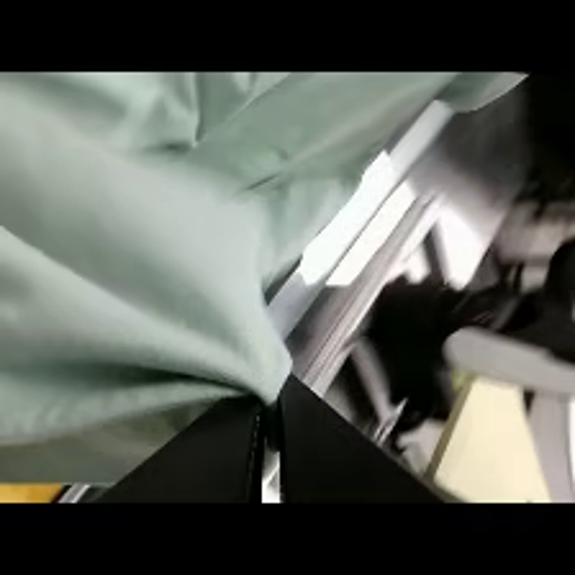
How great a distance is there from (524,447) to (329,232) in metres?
0.60

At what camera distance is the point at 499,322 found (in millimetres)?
634

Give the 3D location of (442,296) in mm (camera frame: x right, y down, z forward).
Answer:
(194, -1, 686)

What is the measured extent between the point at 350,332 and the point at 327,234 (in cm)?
11.0

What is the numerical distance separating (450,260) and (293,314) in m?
0.36

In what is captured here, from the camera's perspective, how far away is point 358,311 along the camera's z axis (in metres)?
0.69

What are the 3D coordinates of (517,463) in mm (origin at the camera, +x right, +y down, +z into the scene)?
(404, 269, 999)

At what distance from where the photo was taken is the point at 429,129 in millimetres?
815

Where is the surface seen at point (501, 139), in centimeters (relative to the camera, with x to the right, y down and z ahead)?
(38.4, -25.9, 101.1)

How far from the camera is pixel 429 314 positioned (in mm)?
680

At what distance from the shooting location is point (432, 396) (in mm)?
727

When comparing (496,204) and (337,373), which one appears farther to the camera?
(496,204)

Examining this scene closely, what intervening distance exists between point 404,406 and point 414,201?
0.27 meters

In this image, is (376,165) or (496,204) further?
(496,204)

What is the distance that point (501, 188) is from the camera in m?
1.03

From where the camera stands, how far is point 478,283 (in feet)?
3.23

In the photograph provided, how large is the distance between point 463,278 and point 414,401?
0.27m

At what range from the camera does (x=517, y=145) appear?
1067 mm

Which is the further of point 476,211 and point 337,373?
point 476,211

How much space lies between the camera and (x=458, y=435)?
836 mm

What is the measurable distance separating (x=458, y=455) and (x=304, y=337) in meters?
0.34
